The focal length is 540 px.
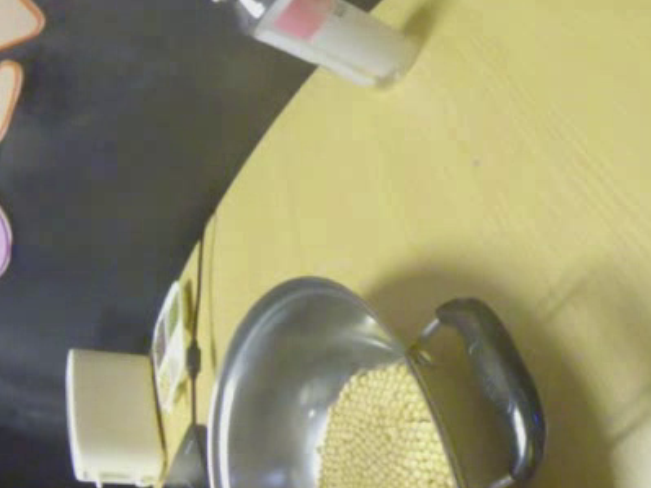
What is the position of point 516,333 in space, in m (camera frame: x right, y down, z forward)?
(0.095, 0.051, 0.245)

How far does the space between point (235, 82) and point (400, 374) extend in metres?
0.48

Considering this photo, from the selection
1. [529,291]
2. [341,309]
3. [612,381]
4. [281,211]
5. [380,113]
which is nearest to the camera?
[612,381]

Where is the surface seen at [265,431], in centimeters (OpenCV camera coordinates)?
(-5.4, 14.2, 36.0)

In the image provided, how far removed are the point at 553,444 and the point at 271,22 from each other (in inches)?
15.12

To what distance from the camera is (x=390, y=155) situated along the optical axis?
406mm

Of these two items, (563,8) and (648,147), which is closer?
(648,147)

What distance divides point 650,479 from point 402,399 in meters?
0.15

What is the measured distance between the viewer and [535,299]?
9.48 inches

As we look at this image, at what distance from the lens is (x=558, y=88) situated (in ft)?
0.91

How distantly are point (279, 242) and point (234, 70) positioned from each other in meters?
0.26

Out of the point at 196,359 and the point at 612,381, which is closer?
the point at 612,381

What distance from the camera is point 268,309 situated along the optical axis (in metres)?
0.32

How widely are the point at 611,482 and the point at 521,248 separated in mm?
141

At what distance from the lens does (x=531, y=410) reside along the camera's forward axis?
150 mm

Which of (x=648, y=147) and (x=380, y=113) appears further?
(x=380, y=113)

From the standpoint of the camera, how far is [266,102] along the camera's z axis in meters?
0.67

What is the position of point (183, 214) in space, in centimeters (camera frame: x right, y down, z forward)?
(-22.5, -5.5, 78.4)

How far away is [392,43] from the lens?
0.43 m

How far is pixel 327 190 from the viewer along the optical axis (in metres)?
0.48

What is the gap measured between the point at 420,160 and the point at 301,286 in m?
0.14

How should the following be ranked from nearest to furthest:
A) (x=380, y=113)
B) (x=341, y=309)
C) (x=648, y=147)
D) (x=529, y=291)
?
(x=648, y=147)
(x=529, y=291)
(x=341, y=309)
(x=380, y=113)

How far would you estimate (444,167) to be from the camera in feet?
1.12
